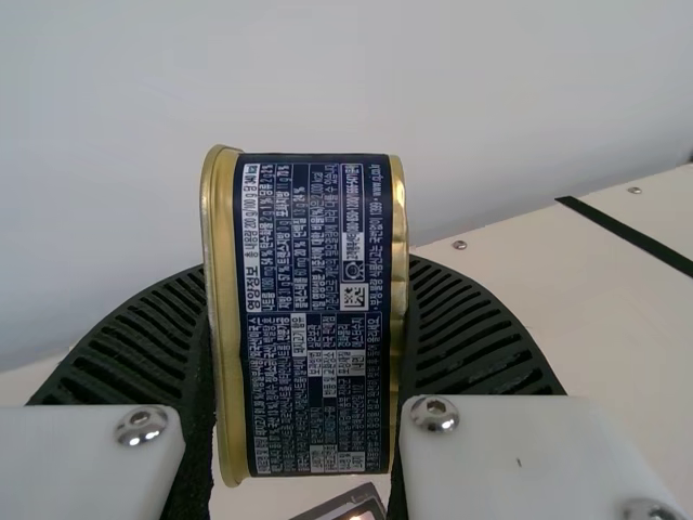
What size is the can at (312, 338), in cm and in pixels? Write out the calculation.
True size: about 8.0 cm
Opposite edges: (299, 153), (322, 473)
Size in the image = sqrt((322 - 299)^2 + (473 - 153)^2) = 321 px
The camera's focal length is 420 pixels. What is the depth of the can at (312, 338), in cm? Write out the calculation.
Depth = focal length * true size / size in the image = 420 * 8.0 / 321 = 10.5 cm
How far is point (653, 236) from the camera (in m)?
0.430
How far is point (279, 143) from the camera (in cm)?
39.7
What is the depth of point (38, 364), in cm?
33.7
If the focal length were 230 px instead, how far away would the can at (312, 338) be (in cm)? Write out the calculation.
Depth = focal length * true size / size in the image = 230 * 8.0 / 321 = 5.7 cm
